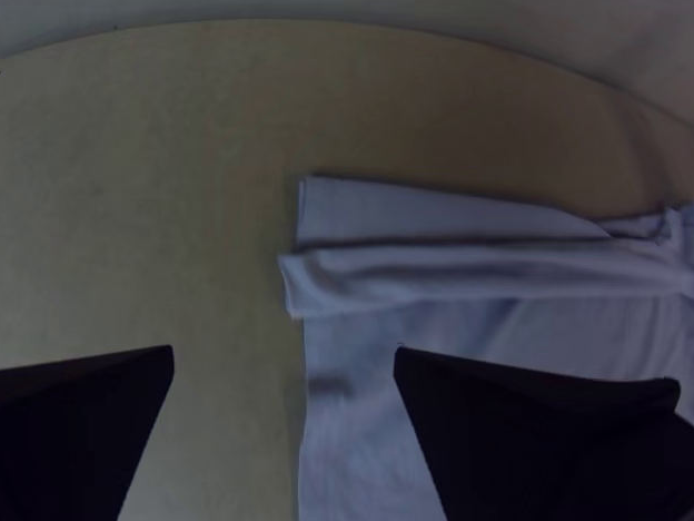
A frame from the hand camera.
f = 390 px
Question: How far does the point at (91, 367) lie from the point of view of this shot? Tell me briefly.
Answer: Depth: 61 millimeters.

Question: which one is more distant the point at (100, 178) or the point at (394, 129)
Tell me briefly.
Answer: The point at (394, 129), by depth.

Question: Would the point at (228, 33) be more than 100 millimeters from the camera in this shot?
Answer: yes

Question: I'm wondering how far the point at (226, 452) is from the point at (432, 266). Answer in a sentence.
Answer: That's roughly 190 millimeters.

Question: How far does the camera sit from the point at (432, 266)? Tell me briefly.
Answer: 278 millimeters from the camera.

